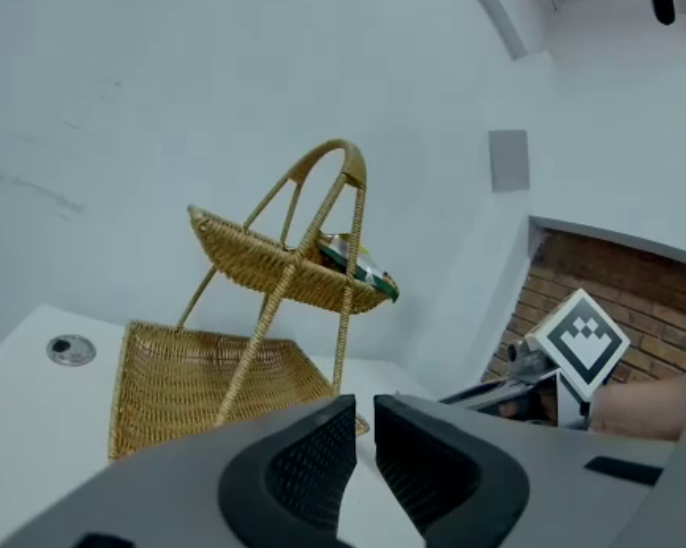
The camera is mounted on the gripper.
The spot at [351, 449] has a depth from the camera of 9.4 cm.
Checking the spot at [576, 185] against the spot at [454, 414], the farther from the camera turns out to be the spot at [576, 185].
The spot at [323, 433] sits 7.8 cm from the camera.
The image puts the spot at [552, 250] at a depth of 72.8 cm.
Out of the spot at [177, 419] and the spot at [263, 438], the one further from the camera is the spot at [177, 419].
